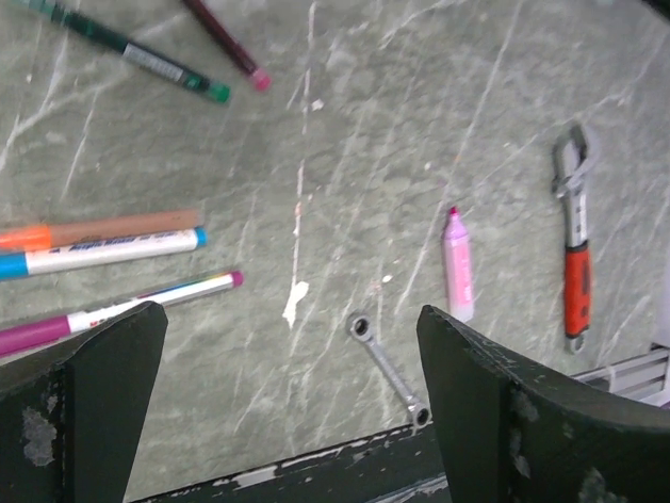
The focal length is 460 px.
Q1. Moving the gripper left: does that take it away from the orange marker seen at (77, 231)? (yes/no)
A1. no

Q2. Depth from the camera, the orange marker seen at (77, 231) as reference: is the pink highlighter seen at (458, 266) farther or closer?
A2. farther

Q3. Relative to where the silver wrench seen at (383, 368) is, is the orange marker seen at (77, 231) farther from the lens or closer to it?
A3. closer

